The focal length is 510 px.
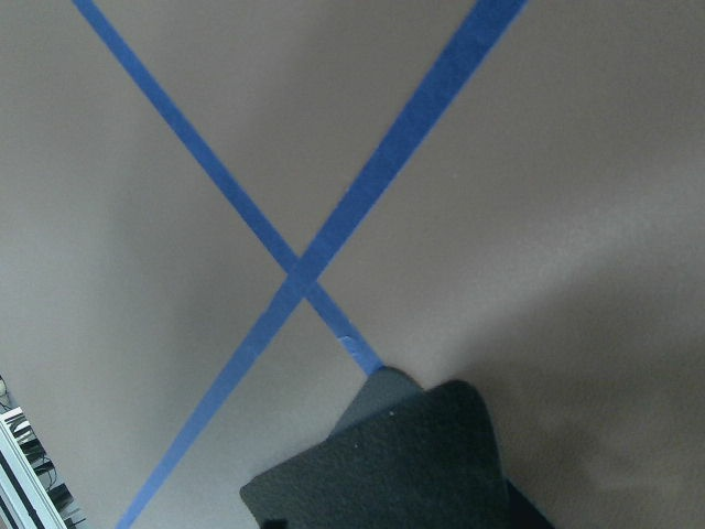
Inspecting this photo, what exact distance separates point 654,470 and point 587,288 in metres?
0.051

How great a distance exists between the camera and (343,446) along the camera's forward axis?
0.197 meters

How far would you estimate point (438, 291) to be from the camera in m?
0.154

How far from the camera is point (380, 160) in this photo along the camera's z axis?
153mm

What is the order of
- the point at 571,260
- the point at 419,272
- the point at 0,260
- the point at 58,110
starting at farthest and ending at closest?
the point at 0,260
the point at 58,110
the point at 419,272
the point at 571,260

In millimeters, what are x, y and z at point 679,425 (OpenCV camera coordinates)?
(79, 40, 123)

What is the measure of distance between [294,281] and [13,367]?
1.295ft

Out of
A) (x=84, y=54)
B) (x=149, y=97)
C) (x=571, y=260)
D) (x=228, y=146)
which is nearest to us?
(x=571, y=260)

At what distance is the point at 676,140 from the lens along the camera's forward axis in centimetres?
10.7

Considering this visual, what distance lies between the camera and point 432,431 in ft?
0.549

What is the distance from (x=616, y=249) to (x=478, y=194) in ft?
0.120

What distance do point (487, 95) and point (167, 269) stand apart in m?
0.175

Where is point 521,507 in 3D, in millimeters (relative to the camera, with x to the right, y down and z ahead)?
(53, 76, 158)

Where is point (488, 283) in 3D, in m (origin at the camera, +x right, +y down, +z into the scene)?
(0.038, 0.006, 0.143)

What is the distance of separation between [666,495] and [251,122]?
6.64 inches

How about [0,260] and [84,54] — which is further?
[0,260]

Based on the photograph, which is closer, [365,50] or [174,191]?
[365,50]

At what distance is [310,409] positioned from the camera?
20.9 centimetres

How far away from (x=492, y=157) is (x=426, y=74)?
2.9cm

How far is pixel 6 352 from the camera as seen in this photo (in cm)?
45.5

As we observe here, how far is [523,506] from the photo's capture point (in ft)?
0.517

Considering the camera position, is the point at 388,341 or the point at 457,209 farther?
the point at 388,341

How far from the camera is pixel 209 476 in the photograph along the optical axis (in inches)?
11.10
